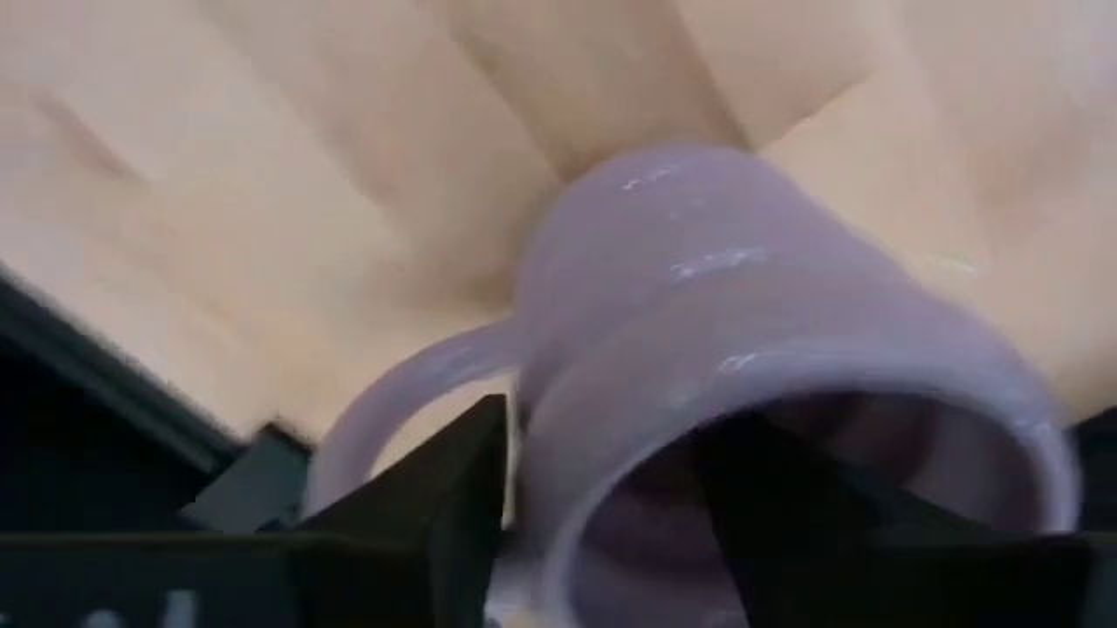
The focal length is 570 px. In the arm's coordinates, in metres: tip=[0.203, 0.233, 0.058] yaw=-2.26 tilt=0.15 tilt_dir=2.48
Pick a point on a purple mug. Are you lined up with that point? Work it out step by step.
Purple mug: at (733, 314)
Spot straight below the gripper: (589, 270)
Error right in the picture: about 0.013 m
Error up in the picture: about 0.033 m, after correcting for the viewing angle (in raw pixels, the point is below the landing spot)
Picture right, in the arm's axes = (cos(yaw), sin(yaw)) = (cos(-2.26), sin(-2.26)) = (-0.636, -0.772)
Picture up, in the arm's axes = (-sin(yaw), cos(yaw)) = (0.772, -0.636)
Move = error right * picture right + error up * picture up = 0.013 * (-0.636, -0.772) + 0.033 * (0.772, -0.636) = (0.017, -0.031) m
New position = tip + move = (0.203, 0.233) + (0.017, -0.031) = (0.220, 0.202) m
Distance to move = sqrt(0.017^2 + (-0.031)^2) = 0.035 m
Lined up (within 0.02 m)? 0.035 >= 0.02, so no
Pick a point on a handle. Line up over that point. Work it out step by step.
Handle: at (393, 410)
Spot straight below the gripper: (589, 270)
Error right in the picture: about -0.051 m
Error up in the picture: about -0.021 m
Picture right, in the arm's axes = (cos(yaw), sin(yaw)) = (cos(-2.26), sin(-2.26)) = (-0.636, -0.772)
Picture up, in the arm's axes = (-sin(yaw), cos(yaw)) = (0.772, -0.636)
Move = error right * picture right + error up * picture up = -0.051 * (-0.636, -0.772) + (-0.021) * (0.772, -0.636) = (0.016, 0.053) m
New position = tip + move = (0.203, 0.233) + (0.016, 0.053) = (0.219, 0.286) m
Distance to move = sqrt(0.016^2 + 0.053^2) = 0.055 m
Lined up before the move (within 0.02 m)? 0.055 >= 0.02, so no
